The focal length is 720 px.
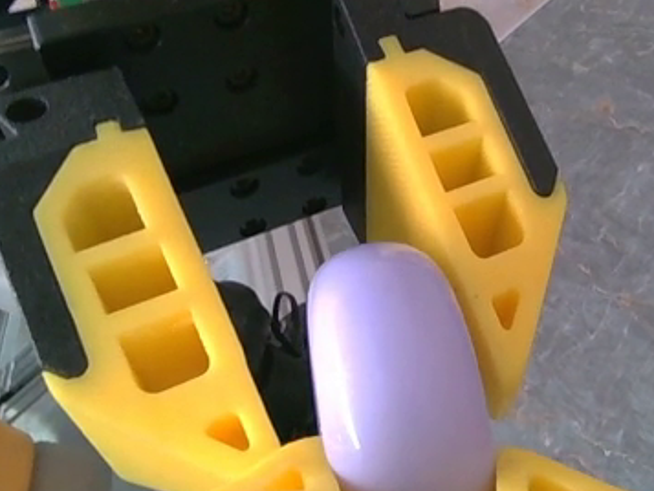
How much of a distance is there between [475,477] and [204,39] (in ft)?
0.301

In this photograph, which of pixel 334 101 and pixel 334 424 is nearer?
pixel 334 424

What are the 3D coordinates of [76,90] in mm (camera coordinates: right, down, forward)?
(-40, -25, 121)

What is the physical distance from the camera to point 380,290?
0.089 metres

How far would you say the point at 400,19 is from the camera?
128 millimetres

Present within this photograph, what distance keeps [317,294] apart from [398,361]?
0.054 feet

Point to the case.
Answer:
(403,407)

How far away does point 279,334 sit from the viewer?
0.542m

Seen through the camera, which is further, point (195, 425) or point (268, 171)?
point (268, 171)

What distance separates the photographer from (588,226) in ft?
1.615

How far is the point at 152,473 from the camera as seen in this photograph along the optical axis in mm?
108

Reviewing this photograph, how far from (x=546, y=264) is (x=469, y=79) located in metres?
0.036

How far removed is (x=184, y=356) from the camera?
0.112 m

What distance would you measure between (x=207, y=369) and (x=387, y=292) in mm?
38

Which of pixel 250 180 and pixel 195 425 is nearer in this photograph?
pixel 195 425

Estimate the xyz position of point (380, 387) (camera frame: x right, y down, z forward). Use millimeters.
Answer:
(6, 16, 81)

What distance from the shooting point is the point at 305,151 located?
162 mm

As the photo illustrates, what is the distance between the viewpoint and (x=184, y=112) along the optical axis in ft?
0.477
